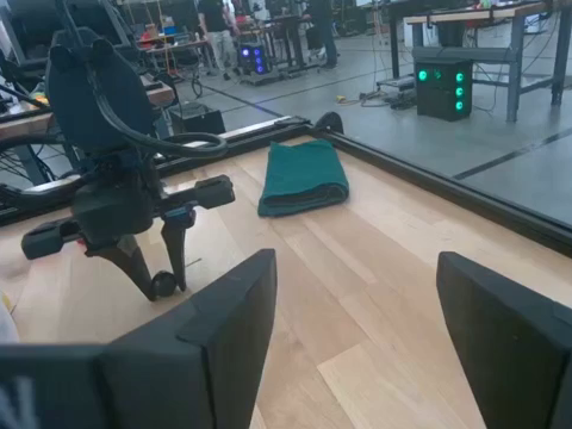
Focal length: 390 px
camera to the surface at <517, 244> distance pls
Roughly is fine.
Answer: 35 cm
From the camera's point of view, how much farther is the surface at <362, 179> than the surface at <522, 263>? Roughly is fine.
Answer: 23 cm
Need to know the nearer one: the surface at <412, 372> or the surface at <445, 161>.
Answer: the surface at <412, 372>
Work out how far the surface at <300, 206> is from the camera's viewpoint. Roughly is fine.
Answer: 50 cm
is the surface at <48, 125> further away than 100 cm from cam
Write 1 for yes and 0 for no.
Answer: 1
